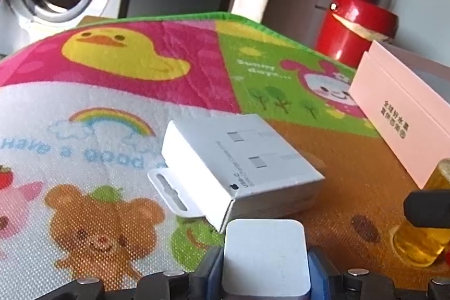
Q: Starting at the middle of the photo, does the path to the pink cardboard box at pixel (x=413, y=98) head towards or away from the left border?
A. away from
B. towards
A: A
Q: In the picture, is moving to the pink cardboard box at pixel (x=413, y=98) from the centre a move towards or away from the right edge?
A. towards
B. away from
A: A
